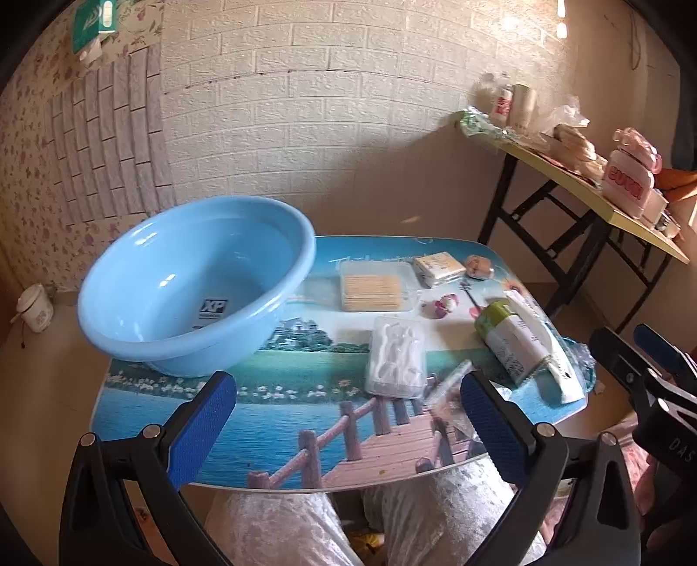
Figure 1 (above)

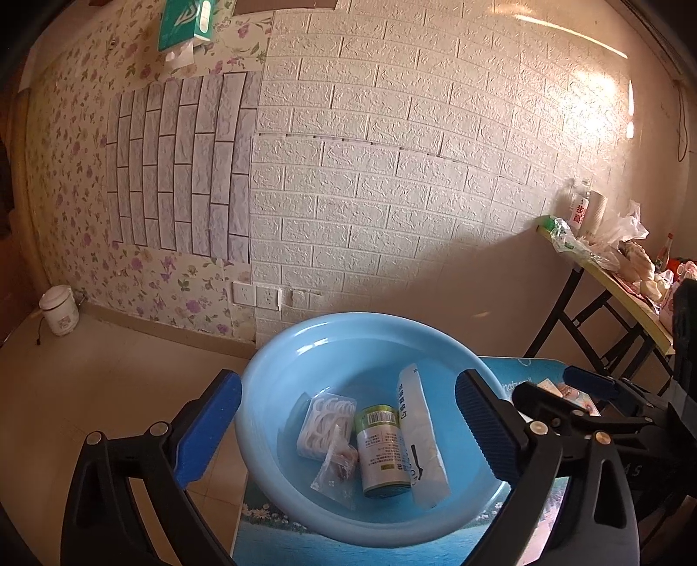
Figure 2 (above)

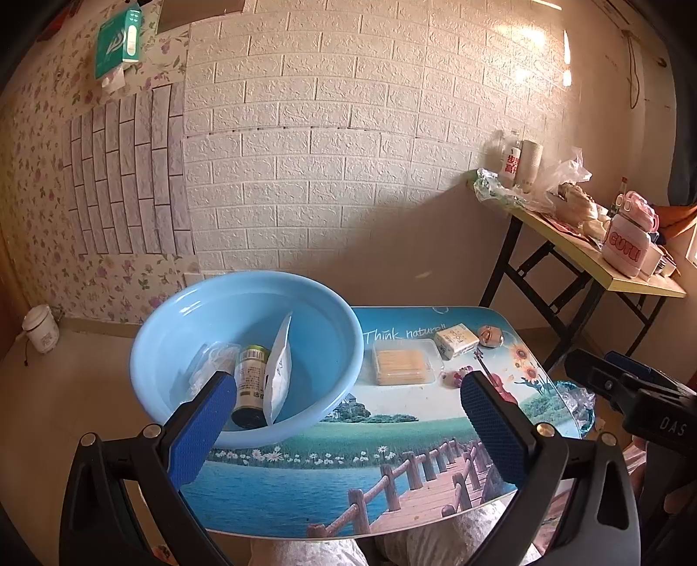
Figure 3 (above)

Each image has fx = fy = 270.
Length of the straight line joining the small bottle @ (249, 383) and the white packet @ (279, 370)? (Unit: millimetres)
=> approx. 42 mm
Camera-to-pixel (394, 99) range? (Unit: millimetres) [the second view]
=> approx. 539 mm
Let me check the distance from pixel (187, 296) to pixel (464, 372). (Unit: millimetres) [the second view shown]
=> approx. 1033 mm
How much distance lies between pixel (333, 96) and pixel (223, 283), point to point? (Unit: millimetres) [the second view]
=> approx. 682 mm
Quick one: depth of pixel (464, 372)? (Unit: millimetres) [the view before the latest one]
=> approx. 101 mm
